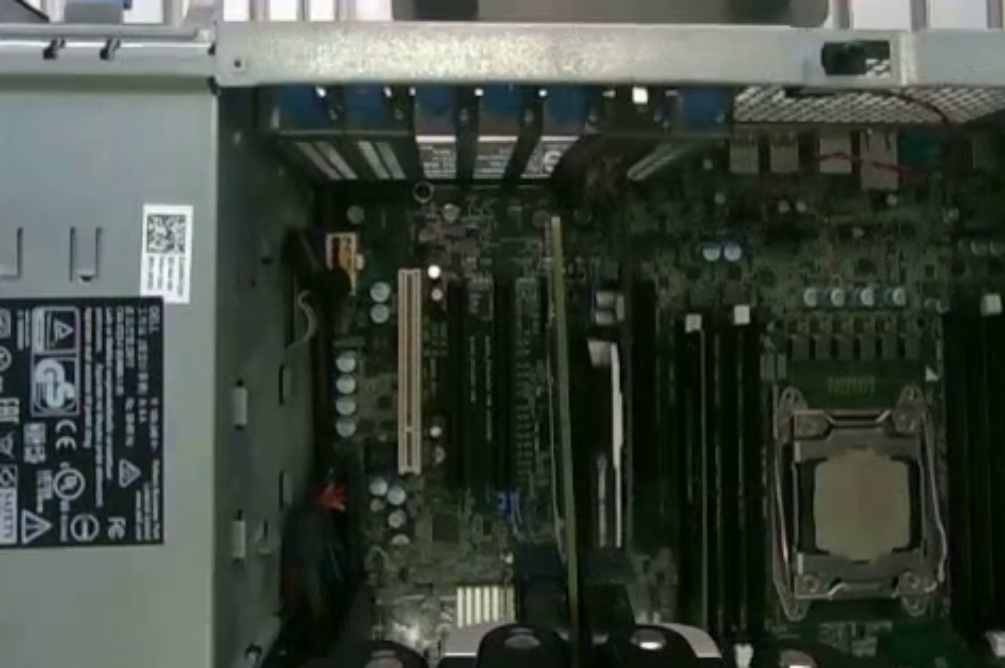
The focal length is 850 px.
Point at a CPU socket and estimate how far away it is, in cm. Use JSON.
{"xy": [854, 520], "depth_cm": 36.7}
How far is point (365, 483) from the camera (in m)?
0.355
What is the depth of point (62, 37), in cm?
21.8
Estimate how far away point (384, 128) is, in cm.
26.1
